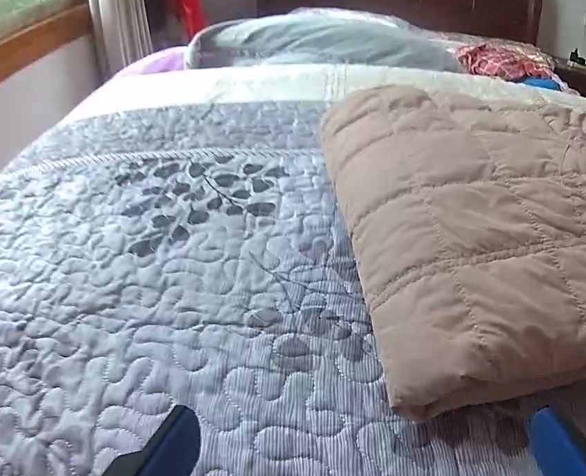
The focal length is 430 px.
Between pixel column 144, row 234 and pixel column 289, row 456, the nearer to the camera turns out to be pixel column 289, row 456.
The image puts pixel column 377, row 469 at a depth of 178mm.
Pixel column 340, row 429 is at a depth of 197mm.
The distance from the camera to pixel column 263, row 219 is 340mm.
